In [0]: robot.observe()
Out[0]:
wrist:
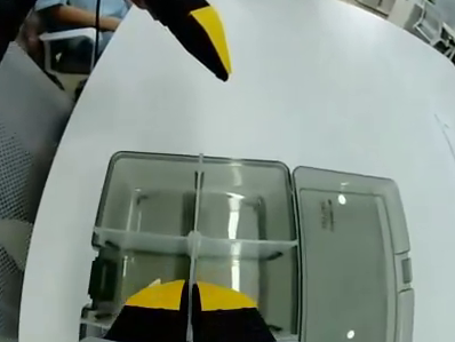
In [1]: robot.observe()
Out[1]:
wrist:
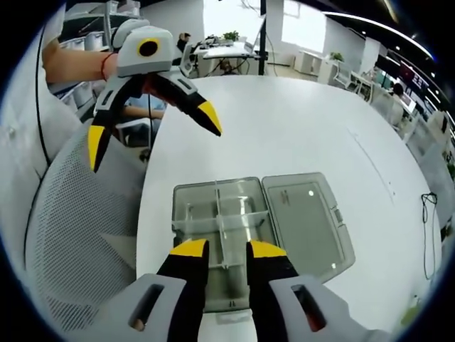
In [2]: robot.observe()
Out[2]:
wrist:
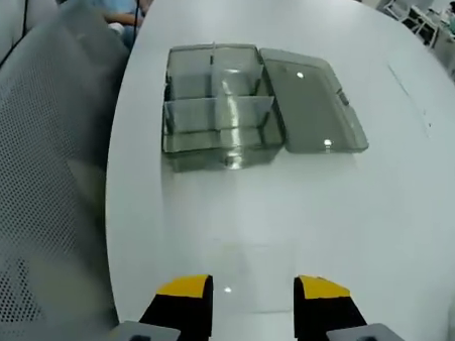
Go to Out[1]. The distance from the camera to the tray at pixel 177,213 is 7.1 inches.
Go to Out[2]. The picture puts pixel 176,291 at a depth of 3.3 inches.
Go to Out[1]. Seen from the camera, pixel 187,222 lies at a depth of 6.3 inches.
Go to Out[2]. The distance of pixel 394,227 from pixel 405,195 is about 2.4 inches.
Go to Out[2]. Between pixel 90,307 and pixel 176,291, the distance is 5.7 inches.
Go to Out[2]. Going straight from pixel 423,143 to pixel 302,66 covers 11.1 inches.
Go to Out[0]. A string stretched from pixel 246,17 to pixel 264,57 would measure 5.0 inches.
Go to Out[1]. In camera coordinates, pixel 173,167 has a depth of 10.8 inches.
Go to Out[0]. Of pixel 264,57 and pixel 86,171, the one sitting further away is pixel 264,57.
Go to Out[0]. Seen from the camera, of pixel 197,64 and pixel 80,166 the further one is pixel 197,64.
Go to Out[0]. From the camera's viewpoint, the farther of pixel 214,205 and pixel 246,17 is pixel 246,17.
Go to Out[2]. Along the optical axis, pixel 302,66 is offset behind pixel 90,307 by 5.2 inches.
